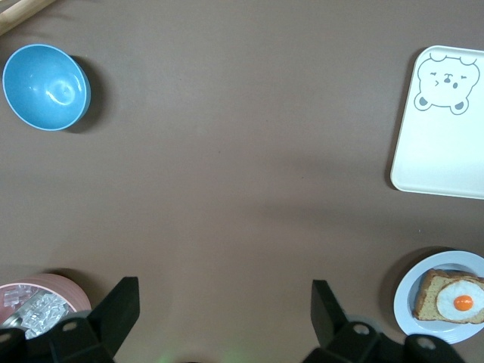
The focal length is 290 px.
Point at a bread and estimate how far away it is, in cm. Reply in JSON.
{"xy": [435, 280], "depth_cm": 57.3}
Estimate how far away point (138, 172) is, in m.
0.56
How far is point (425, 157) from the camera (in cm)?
56.4
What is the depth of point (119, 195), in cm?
56.8
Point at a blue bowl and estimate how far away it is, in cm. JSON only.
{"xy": [46, 86], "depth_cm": 50.9}
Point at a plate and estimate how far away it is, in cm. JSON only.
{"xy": [439, 153], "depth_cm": 56.3}
